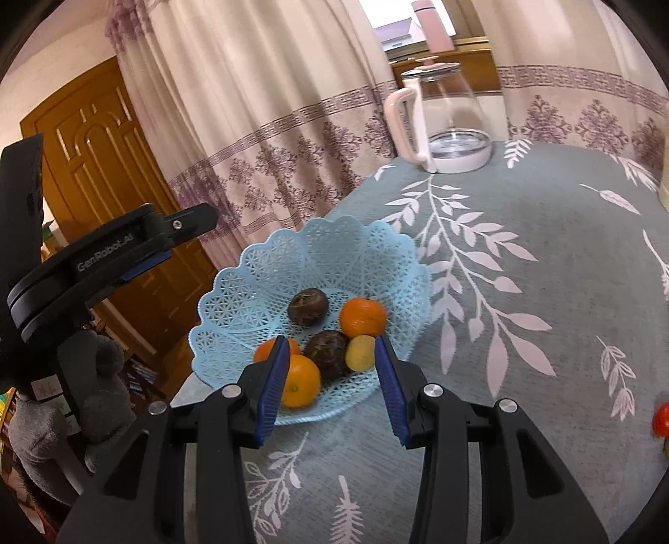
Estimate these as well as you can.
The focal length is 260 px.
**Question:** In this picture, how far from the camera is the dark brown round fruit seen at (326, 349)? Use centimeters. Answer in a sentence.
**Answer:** The distance from the camera to the dark brown round fruit seen at (326, 349) is 19.1cm.

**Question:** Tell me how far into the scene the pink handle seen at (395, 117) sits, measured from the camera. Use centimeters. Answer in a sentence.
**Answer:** In camera coordinates, the pink handle seen at (395, 117) has a depth of 33.0cm.

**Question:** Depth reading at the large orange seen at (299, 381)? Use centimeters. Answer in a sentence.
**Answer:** In camera coordinates, the large orange seen at (299, 381) has a depth of 15.6cm.

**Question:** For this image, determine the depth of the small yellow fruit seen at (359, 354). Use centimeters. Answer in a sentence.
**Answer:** Along the camera's viewing axis, the small yellow fruit seen at (359, 354) is 17.8cm out.

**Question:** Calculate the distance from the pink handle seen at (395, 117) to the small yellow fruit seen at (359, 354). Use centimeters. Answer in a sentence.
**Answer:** Taking depth into account, the pink handle seen at (395, 117) and the small yellow fruit seen at (359, 354) are 34.2cm apart.

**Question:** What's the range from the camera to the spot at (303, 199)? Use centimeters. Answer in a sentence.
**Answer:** The camera sees the spot at (303, 199) at a depth of 85.9cm.

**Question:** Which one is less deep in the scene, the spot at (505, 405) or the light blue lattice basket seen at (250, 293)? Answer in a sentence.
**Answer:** Of the spot at (505, 405) and the light blue lattice basket seen at (250, 293), the lower depth value goes to the spot at (505, 405).

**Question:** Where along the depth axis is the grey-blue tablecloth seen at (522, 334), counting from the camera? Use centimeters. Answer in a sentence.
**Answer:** The depth of the grey-blue tablecloth seen at (522, 334) is 15.9cm.

